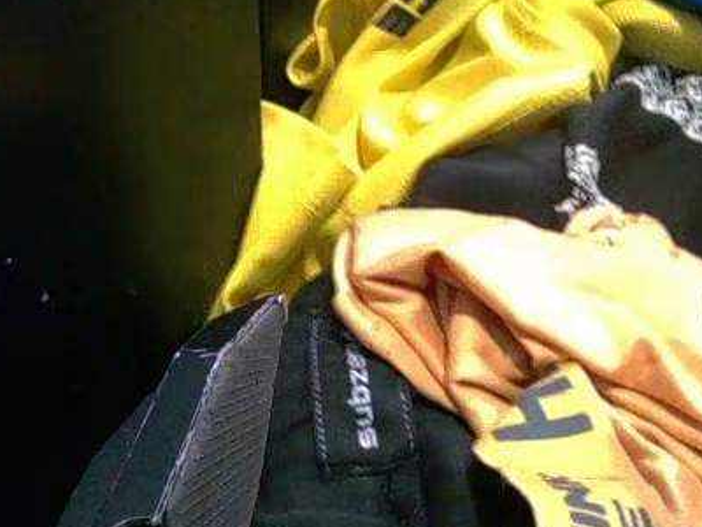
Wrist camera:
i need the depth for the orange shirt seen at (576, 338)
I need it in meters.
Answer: around 0.156 m
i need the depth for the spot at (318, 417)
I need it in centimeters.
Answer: around 15.9 cm
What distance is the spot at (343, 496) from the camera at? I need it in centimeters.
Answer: around 15.0 cm
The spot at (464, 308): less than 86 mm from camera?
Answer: no
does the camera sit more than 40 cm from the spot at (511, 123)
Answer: no
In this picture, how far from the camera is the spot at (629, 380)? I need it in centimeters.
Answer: around 15.5 cm
